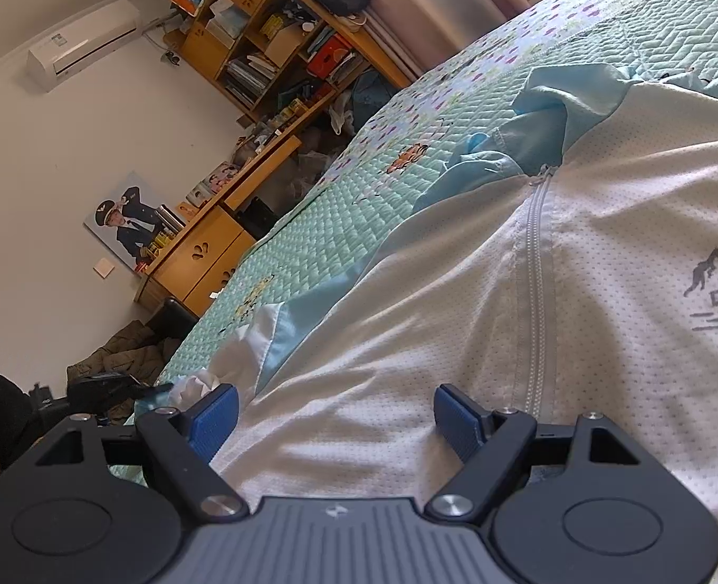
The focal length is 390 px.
In this photo, of point column 105, row 356 and point column 375, row 13, the one closer to the camera is point column 105, row 356.
Comparing point column 178, row 135 and point column 415, row 453, the smaller distance from the camera belongs to point column 415, row 453.
Relative to the camera, point column 430, row 6 is deeper than point column 521, row 31 by 89 centimetres.
Measured from the camera, point column 199, row 175 is 214 centimetres away.
From point column 375, row 13 to point column 430, row 6 it is 32 centimetres.
The straight-line distance between point column 105, row 356 and point column 178, row 135 is 141 centimetres.
